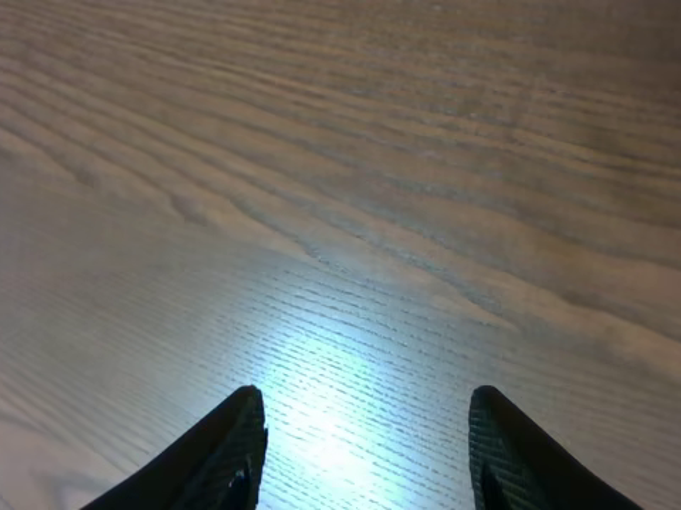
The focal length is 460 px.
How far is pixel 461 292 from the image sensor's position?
0.22 meters

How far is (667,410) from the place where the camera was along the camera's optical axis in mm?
191

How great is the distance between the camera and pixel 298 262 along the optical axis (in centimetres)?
25.2

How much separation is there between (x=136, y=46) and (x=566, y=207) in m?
0.26

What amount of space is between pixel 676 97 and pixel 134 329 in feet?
1.03

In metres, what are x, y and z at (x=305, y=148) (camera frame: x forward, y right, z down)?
(0.246, -0.018, -0.057)

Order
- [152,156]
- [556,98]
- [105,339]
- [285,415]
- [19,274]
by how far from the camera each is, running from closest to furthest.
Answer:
[556,98] < [285,415] < [152,156] < [105,339] < [19,274]

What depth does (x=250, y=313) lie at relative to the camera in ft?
0.87

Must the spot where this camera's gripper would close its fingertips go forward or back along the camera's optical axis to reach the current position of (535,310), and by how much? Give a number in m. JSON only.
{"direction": "forward", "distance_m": 0.114}

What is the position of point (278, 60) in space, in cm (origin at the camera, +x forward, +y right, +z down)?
(24.9, -3.3, -10.5)

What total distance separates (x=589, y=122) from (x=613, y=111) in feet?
0.03

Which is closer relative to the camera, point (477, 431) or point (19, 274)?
point (477, 431)

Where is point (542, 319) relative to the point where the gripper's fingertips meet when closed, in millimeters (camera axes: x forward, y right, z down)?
(113, 89, -5)

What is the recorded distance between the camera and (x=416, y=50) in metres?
0.22

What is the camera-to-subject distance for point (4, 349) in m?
0.34

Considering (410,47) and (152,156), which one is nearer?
(410,47)

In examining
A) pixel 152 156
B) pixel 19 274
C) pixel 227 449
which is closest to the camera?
pixel 227 449

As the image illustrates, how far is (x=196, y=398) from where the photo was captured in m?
0.28

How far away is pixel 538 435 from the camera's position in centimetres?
7.1

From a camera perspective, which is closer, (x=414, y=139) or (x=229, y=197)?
(x=414, y=139)

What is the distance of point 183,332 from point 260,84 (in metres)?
0.15

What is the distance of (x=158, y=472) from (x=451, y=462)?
0.20 m

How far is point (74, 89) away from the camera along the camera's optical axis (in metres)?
0.30

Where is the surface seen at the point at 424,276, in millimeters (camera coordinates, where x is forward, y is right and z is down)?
(227, 42, 11)

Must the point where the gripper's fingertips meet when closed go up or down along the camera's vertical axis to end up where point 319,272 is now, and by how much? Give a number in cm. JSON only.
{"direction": "up", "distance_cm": 2.5}

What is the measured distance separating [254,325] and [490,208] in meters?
0.14

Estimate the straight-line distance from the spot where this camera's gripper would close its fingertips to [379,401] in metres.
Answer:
0.15
